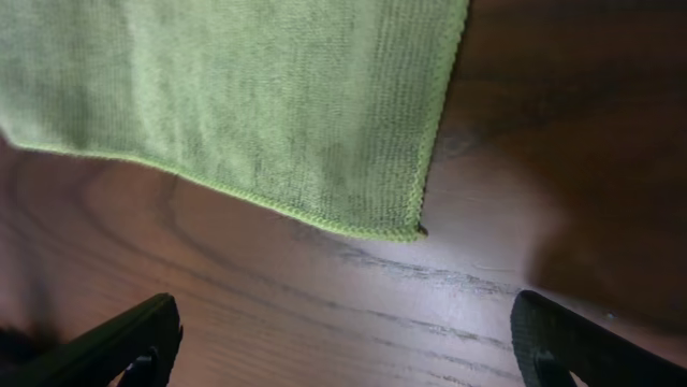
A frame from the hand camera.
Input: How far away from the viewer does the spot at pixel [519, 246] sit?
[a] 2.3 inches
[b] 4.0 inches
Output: b
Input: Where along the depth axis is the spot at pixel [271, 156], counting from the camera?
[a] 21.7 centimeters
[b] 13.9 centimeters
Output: b
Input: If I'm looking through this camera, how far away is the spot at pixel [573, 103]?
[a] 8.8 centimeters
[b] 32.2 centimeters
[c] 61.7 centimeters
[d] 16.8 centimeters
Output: a
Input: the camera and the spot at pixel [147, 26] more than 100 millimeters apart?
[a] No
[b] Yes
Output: b
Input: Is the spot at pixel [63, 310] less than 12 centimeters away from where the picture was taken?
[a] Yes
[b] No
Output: b
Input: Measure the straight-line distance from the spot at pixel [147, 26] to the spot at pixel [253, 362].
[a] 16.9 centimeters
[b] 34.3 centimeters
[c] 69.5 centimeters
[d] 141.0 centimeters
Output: a
